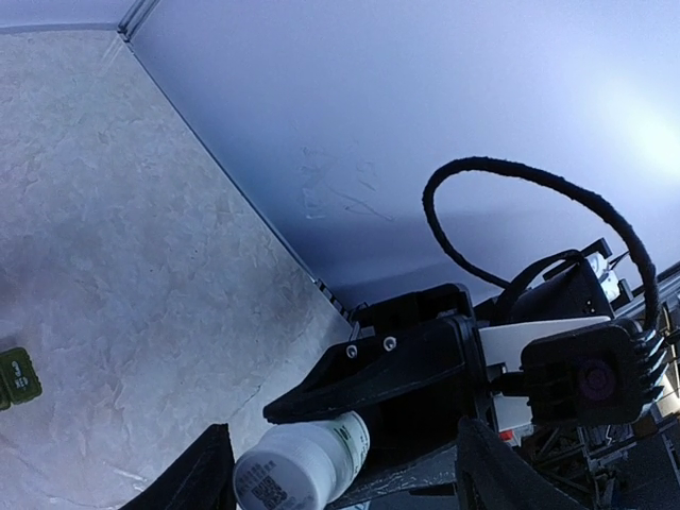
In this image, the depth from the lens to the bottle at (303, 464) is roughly 8 cm.
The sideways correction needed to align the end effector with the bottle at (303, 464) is 1 cm to the left.
